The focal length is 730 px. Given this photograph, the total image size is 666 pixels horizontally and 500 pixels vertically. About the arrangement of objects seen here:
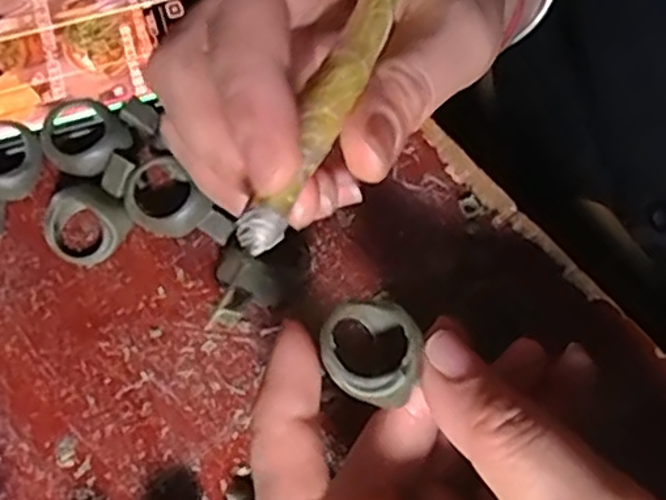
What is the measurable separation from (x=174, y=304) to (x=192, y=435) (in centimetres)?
4.2

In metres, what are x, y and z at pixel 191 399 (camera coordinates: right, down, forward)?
(-0.042, 0.045, 0.223)

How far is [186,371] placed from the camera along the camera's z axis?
226 mm

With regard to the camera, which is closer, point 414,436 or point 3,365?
point 414,436

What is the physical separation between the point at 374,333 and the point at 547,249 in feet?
0.26

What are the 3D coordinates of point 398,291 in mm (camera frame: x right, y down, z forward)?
(21, 13, 233)

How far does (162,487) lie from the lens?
0.699ft

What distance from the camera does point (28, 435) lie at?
0.727ft

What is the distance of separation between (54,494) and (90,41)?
0.15m

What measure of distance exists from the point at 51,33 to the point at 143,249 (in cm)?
8.9

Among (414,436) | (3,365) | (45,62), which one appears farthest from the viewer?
(45,62)

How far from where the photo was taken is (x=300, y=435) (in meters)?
0.16

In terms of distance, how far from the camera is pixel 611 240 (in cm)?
33.1

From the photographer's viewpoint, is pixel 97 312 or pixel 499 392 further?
pixel 97 312

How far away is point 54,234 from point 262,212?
11.4 cm

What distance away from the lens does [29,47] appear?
0.26 meters

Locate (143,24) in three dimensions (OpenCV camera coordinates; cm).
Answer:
(-6.8, -8.1, 26.7)

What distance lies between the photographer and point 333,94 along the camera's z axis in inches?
6.46

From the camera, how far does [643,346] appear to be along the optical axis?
8.80 inches

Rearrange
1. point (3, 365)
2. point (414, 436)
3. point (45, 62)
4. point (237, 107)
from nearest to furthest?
point (237, 107), point (414, 436), point (3, 365), point (45, 62)

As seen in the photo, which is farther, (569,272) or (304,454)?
(569,272)

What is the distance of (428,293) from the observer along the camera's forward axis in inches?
9.13

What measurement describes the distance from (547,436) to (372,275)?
9.5cm
